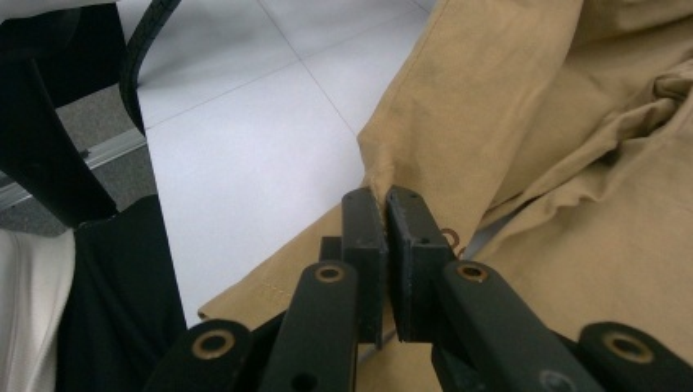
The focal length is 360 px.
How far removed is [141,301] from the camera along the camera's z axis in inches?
10.14

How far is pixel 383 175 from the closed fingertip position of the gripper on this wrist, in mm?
19

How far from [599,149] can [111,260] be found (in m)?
0.328

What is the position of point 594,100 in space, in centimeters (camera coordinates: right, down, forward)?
(13.5, -5.2, 19.1)

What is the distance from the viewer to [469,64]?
161 mm

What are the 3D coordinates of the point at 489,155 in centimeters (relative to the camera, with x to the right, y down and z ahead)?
(5.5, -1.5, 13.7)

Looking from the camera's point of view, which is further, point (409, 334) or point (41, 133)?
point (41, 133)

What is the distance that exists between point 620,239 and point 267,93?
0.199m

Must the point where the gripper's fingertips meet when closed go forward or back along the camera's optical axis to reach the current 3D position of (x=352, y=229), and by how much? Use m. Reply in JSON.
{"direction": "back", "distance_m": 0.025}

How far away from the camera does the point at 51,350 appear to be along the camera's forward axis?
22.6 cm

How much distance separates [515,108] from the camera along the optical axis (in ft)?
0.502

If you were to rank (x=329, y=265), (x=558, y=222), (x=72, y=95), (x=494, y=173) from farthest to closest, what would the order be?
(x=72, y=95) > (x=558, y=222) > (x=494, y=173) > (x=329, y=265)

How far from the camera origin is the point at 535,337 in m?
0.054

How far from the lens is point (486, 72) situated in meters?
0.161

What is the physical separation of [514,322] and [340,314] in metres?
0.028

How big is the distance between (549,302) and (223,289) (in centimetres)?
13.3

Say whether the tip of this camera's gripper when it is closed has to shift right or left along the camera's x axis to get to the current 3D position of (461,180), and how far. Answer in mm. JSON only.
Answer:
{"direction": "right", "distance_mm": 34}

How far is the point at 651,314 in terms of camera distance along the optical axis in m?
0.126

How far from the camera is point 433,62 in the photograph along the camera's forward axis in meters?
0.160

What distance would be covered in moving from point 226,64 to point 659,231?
257mm

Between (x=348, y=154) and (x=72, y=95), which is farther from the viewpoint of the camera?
(x=72, y=95)

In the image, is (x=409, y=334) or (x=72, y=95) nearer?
(x=409, y=334)

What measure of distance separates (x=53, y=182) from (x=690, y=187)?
1.539 ft

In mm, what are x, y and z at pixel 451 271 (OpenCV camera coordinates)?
(21, 16, 72)

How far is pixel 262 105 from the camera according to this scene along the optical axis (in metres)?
0.216

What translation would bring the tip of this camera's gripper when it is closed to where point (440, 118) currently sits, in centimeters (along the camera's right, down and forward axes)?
(3.0, -3.8, 3.5)

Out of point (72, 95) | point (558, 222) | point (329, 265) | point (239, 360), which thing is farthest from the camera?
point (72, 95)
